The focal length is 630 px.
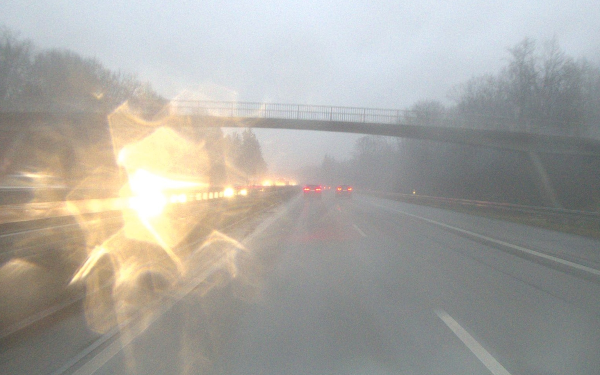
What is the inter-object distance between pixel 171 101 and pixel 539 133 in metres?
24.8

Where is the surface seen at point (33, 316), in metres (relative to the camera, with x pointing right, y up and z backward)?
(-2.77, -1.27, -6.72)

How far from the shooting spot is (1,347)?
18.7ft

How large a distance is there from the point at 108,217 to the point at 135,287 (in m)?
3.58

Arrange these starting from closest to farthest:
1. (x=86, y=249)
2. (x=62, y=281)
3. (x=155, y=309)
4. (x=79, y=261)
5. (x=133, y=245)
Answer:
(x=155, y=309)
(x=62, y=281)
(x=79, y=261)
(x=86, y=249)
(x=133, y=245)

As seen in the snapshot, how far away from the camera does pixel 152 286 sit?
9660 millimetres

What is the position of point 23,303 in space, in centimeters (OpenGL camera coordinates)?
(-305, -122, -715)

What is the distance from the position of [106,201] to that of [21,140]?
34.7 metres

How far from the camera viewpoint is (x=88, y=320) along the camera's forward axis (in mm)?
7240

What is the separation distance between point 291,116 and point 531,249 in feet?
91.5

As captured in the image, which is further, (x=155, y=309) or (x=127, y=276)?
(x=127, y=276)

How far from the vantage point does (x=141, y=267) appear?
428 inches

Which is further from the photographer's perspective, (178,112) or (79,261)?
(178,112)

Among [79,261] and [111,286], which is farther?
[79,261]

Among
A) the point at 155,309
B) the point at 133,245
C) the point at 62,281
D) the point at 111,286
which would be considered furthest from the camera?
the point at 133,245

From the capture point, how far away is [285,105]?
42243mm

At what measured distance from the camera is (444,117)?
42.0 meters

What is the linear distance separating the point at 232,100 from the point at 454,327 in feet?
120

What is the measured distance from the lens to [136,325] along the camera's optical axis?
684 centimetres

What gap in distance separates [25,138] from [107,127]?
5.46 m

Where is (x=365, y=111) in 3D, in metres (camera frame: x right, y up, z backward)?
(4.46, 4.92, -42.23)

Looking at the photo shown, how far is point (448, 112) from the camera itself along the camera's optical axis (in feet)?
138

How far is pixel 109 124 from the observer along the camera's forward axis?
4334 centimetres
